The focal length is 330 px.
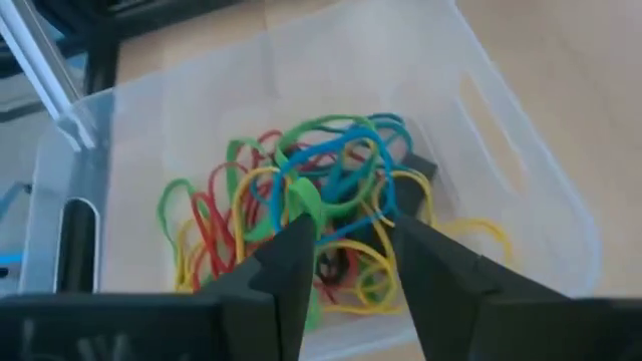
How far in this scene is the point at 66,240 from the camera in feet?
0.731

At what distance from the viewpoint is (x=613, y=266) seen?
0.508 feet

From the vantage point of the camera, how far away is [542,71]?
20.0 centimetres

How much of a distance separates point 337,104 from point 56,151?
22.5 cm

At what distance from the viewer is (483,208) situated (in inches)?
6.95

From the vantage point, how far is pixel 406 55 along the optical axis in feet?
0.736

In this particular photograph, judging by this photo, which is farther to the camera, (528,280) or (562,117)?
(562,117)

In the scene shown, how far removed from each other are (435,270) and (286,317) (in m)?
0.036

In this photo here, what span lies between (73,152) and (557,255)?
0.327 meters

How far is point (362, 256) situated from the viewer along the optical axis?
0.513 feet

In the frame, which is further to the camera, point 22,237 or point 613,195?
point 22,237

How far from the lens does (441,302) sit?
0.074 metres

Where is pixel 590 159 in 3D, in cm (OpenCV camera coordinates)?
(14.8, -1.1, 17.5)

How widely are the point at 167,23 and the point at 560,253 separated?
332mm

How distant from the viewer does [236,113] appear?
235 mm

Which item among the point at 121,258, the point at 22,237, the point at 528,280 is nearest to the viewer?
the point at 528,280

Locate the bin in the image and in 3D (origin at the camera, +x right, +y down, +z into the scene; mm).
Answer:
[502,130], at (109, -29, 191)

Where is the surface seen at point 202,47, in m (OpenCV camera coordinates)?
(-0.096, -0.110, 0.269)
